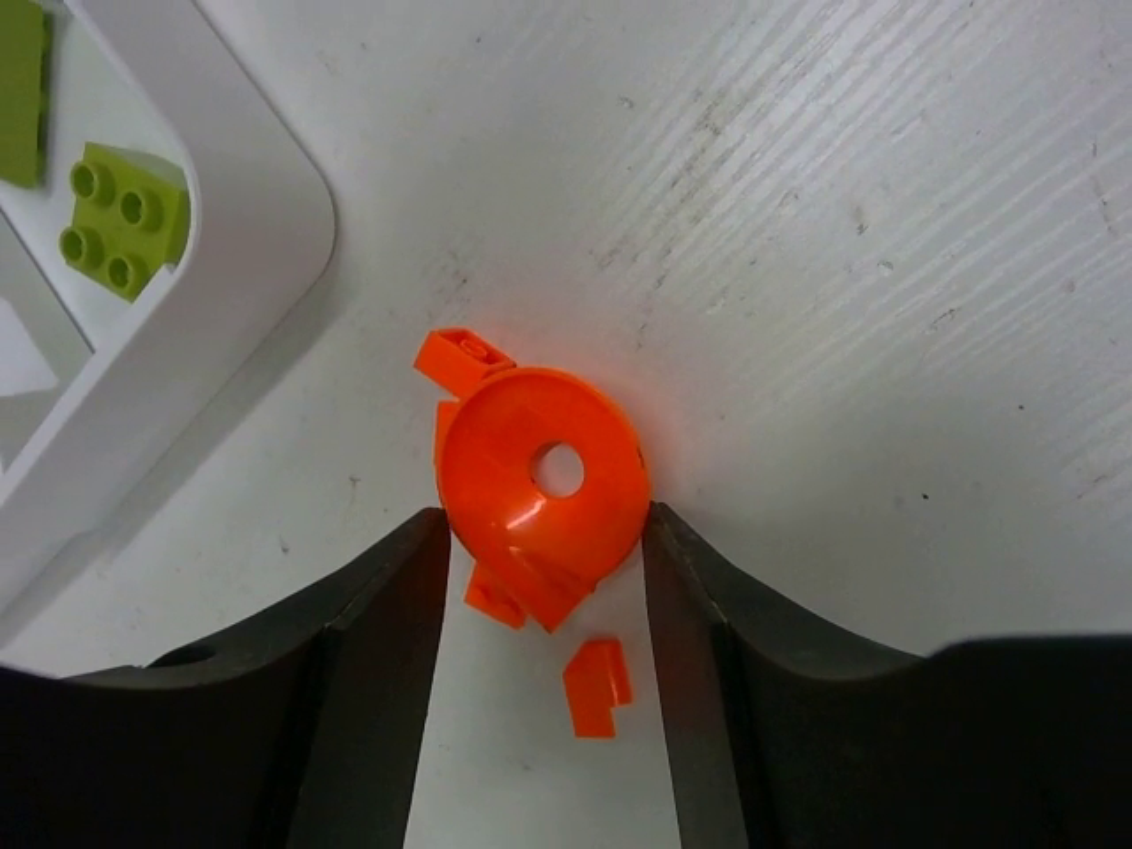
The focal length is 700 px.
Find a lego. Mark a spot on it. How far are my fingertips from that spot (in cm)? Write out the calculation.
Where the fingertips would meet: pixel (545, 520), depth ~ 14.9 cm
Lego: pixel (128, 230), depth ~ 16.5 cm
Ahead = object depth - fingertip depth = 16.5 - 14.9 = 1.6 cm
Right of the fingertips ~ -10.0 cm
Down from the fingertips ~ -6.7 cm
Total distance = sqrt(ahead**2 + right**2 + down**2) = sqrt(1.6**2 + (-10.0)**2 + (-6.7)**2) = 12.1 cm
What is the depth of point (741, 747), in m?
0.064
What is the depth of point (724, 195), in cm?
13.9
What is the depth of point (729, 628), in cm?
8.1
